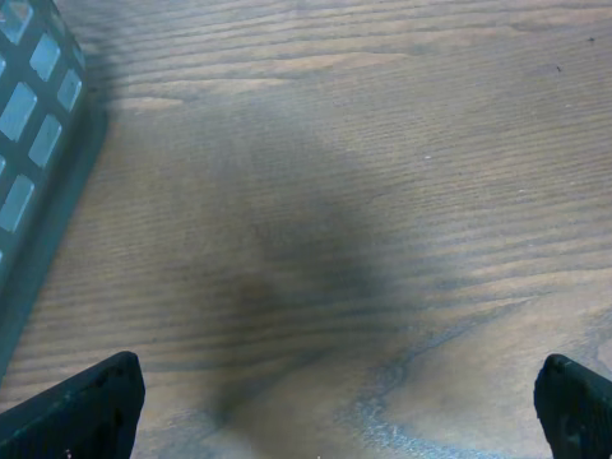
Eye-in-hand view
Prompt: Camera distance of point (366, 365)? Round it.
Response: 21cm.

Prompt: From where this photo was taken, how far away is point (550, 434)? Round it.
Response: 9cm.

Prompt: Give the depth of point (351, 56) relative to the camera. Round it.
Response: 29cm.

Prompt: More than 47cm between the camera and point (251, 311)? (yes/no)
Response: No.

